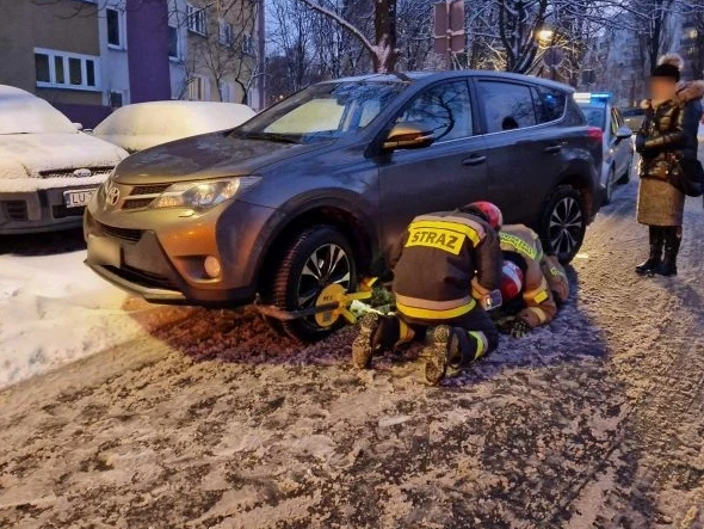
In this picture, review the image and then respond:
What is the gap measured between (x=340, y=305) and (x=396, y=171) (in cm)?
94

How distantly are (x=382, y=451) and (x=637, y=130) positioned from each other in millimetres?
4283

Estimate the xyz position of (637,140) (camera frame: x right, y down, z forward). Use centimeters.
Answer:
(245, -107, 519)

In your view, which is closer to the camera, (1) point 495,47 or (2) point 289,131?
(2) point 289,131

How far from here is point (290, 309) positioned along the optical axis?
3503 mm

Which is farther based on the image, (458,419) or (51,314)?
(51,314)

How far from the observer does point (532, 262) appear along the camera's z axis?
393 centimetres

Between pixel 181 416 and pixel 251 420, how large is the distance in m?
0.34

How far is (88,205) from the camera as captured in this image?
13.1 feet

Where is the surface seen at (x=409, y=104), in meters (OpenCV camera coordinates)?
(0.39, -1.08, 4.11)

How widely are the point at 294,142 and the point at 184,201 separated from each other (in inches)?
35.9

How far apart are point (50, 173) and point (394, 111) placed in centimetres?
341

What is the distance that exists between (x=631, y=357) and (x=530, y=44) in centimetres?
1339

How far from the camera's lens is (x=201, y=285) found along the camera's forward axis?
10.7 feet

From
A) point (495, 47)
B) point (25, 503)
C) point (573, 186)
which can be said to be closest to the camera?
point (25, 503)

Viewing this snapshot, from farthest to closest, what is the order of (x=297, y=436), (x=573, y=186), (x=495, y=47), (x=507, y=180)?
1. (x=495, y=47)
2. (x=573, y=186)
3. (x=507, y=180)
4. (x=297, y=436)

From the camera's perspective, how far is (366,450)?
260 centimetres

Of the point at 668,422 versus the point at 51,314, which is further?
the point at 51,314

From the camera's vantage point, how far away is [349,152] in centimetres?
375

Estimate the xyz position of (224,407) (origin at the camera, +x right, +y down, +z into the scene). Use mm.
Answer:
(-613, 689, 2991)

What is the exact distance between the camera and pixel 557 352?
11.9 feet

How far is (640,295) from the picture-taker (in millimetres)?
4771

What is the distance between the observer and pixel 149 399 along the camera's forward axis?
10.1 ft
